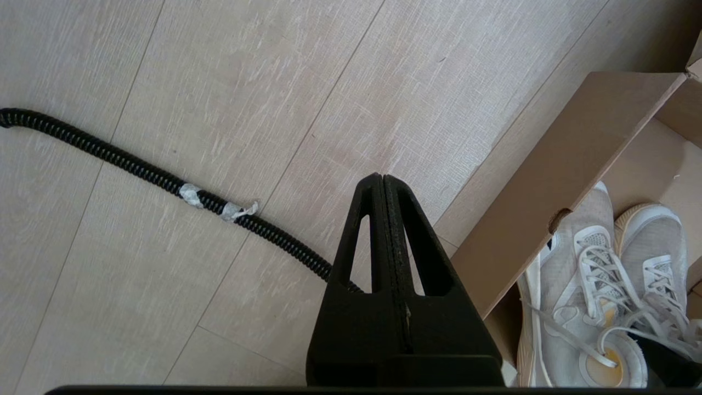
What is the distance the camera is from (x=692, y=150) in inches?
13.35

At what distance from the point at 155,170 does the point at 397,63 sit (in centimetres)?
25.2

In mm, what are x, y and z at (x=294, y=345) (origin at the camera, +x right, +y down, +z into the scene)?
(-69, 181, 443)

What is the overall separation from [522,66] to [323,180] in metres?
0.215

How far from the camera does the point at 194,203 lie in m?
0.357

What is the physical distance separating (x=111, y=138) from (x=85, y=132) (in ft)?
0.071

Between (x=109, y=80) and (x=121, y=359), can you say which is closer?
(x=109, y=80)

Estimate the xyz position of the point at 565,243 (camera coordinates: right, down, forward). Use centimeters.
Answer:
(20.3, 4.0, 32.9)

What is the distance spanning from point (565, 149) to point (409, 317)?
0.302 metres

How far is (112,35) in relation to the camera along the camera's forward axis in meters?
0.303

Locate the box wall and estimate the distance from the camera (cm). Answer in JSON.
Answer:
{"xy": [554, 181], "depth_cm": 30.6}

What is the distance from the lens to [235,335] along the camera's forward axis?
1.417ft

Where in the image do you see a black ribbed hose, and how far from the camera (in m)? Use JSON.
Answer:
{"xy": [137, 170], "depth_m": 0.340}

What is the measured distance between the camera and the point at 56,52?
307 mm

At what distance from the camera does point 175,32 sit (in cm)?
30.4

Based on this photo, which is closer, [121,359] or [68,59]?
[68,59]

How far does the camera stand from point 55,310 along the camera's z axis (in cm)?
41.0

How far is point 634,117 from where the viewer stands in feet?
0.852
